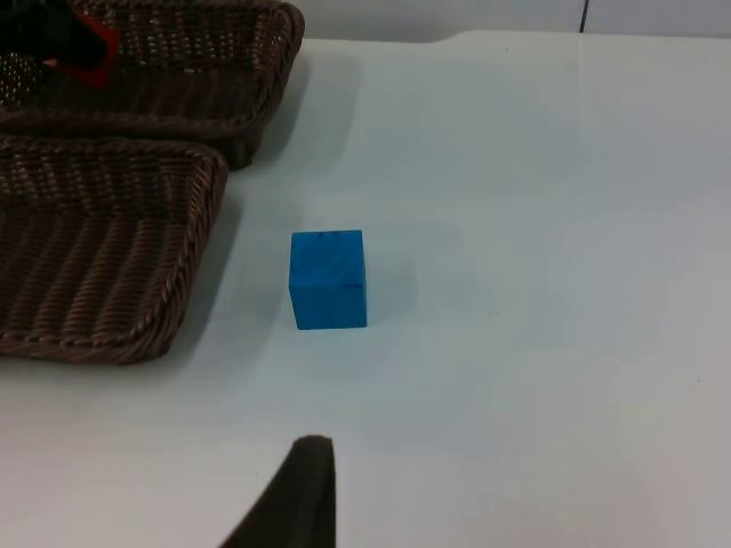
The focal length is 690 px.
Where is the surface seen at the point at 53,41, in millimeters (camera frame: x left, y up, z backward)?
(228, 185, -515)

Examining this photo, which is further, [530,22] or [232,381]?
[530,22]

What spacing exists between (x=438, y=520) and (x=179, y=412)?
0.579 ft

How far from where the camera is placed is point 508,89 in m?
0.65

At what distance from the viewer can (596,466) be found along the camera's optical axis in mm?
411

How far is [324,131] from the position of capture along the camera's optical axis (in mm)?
628

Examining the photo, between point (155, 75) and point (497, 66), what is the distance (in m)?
0.33

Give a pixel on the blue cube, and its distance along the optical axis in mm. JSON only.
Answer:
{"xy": [328, 280], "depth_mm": 451}

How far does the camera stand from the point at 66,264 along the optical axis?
52.1 cm

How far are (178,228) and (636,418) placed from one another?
352 mm

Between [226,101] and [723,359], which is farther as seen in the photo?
[226,101]

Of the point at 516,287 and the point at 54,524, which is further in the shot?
the point at 516,287

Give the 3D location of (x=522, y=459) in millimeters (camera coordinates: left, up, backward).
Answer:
(-94, -99, -416)

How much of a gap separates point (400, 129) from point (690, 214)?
0.815 feet

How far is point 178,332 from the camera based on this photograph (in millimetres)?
490

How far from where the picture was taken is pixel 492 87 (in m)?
0.66

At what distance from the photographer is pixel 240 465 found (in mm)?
423

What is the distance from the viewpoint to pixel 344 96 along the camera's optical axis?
2.166 feet
